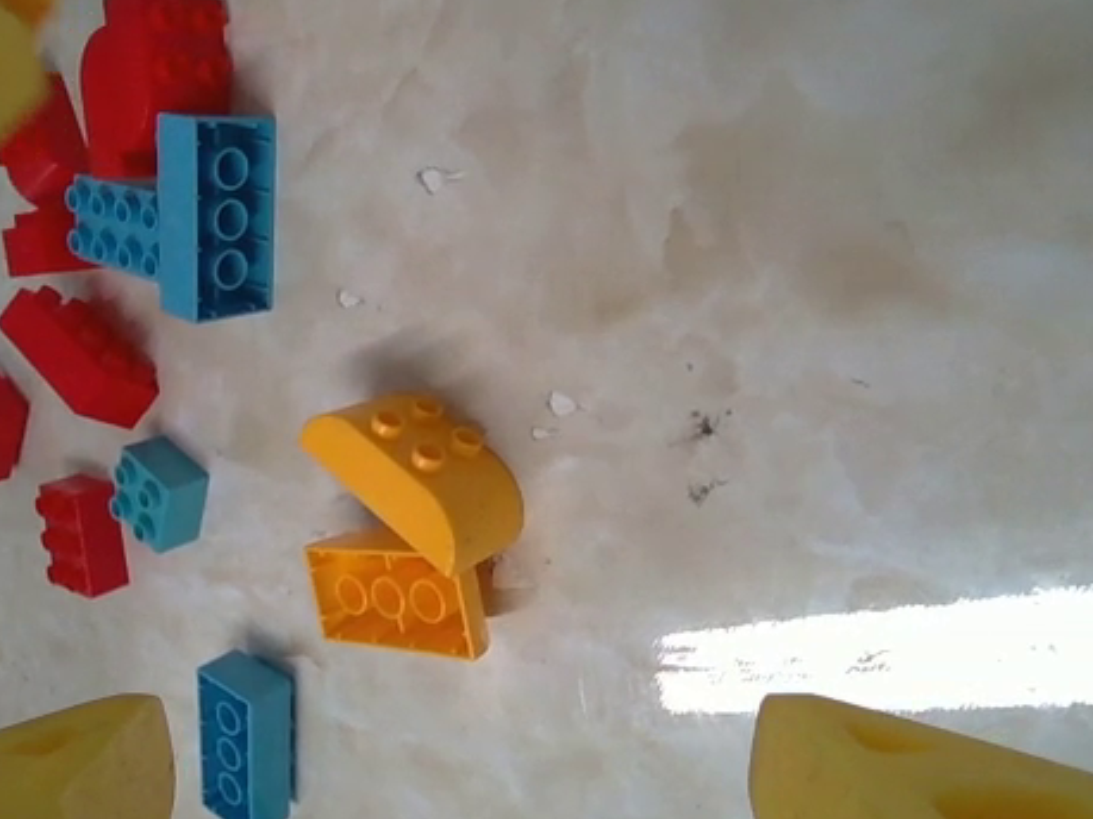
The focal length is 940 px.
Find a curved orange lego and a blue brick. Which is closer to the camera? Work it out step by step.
Curved orange lego: pixel (425, 472), depth ≈ 25.0 cm
Blue brick: pixel (213, 160), depth ≈ 28.5 cm
Comparison: 25.0 < 28.5
Closer: curved orange lego
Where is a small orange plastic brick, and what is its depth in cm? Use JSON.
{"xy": [384, 596], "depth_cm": 28.0}
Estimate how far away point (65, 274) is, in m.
0.401
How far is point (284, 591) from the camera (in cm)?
34.7
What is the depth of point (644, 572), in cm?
24.6
